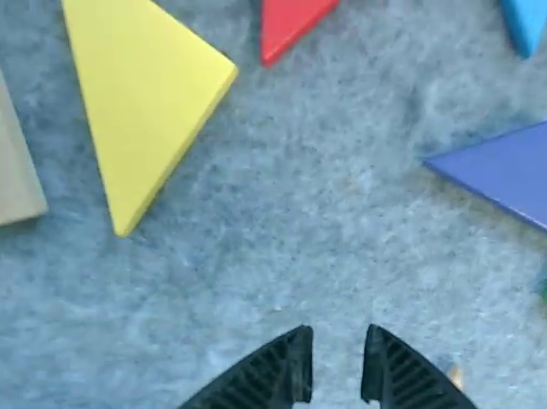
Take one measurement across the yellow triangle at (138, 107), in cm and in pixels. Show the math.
Actual size ≈ 4.6 cm
Edges: (88, 119), (229, 86)
Apparent size = √((229 - 88)² + (119 - 86)²) = 145 px
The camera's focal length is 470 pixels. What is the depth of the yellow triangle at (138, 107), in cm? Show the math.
Distance = focal length × actual size / apparent size = 470 × 4.6 / 145 = 14.9 cm
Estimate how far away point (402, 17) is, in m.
0.163
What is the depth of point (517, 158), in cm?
16.3
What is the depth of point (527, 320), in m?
0.183
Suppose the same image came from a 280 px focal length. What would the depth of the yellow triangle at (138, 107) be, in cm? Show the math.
Distance = focal length × actual size / apparent size = 280 × 4.6 / 145 = 8.9 cm
